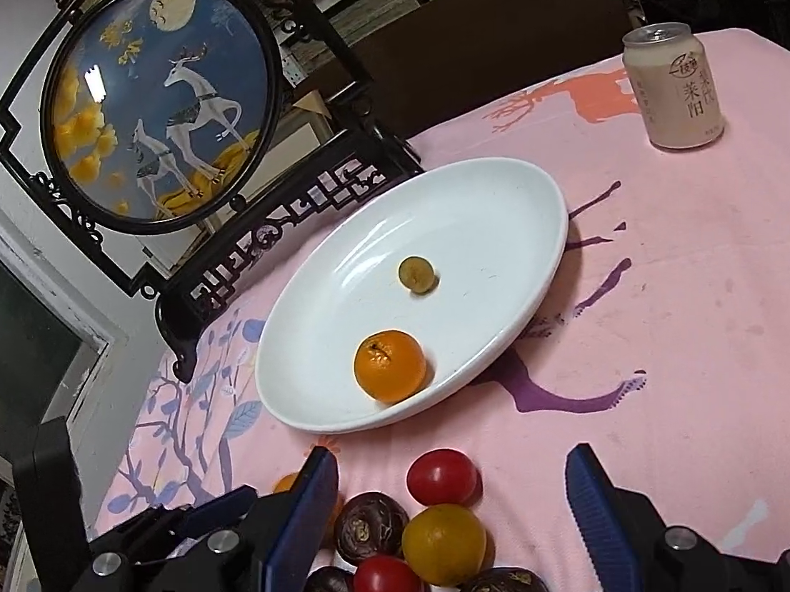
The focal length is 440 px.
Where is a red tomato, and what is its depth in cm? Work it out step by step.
Pixel: (443, 475)
Opposite edges: (406, 477), (478, 477)
Apparent size = 478 − 406 = 72 px
True size ≈ 3.4 cm
Depth = focal length × true size ÷ apparent size = 440 × 3.4 ÷ 72 = 20.8 cm
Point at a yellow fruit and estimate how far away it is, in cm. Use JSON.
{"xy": [443, 543], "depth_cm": 16.5}
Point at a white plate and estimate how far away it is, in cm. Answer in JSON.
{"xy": [490, 221], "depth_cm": 32.6}
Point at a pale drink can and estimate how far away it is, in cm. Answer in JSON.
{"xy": [665, 57], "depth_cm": 22.6}
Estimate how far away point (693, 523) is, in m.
0.14
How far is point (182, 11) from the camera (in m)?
0.29
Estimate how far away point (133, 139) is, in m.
0.35
